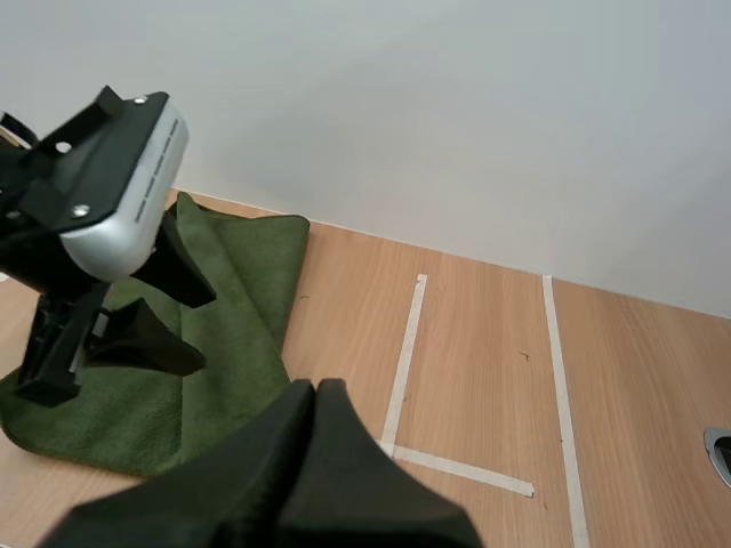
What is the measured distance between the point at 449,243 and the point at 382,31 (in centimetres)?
27.2

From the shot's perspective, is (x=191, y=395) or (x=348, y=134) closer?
(x=191, y=395)

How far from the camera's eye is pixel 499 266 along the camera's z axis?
59.9cm

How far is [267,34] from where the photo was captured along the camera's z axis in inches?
18.65

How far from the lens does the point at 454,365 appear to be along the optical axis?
1.512 feet

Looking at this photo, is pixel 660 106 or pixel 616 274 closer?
pixel 660 106

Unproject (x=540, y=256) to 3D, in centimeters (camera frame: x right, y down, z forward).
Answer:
(22.3, -2.8, 57.9)

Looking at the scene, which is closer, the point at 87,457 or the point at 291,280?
the point at 87,457

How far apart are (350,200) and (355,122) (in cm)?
10.8

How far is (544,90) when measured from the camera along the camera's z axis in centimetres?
45.2

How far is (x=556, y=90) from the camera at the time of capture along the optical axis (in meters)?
0.45

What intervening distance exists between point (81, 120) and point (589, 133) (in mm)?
460

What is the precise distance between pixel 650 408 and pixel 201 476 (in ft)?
1.67

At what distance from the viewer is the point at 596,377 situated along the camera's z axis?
1.553 ft

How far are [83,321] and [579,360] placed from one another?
0.47 m

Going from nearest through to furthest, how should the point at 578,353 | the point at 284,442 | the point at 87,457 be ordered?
the point at 284,442, the point at 87,457, the point at 578,353

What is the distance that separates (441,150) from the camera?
517 millimetres

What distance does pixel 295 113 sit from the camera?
52.7 cm

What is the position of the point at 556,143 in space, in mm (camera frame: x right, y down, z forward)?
(204, -148, 483)

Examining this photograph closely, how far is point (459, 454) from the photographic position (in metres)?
0.39

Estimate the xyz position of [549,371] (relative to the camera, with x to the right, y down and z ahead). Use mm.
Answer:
(192, 101, 472)

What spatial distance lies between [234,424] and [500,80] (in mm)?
414

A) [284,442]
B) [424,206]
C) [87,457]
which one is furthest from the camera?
[424,206]
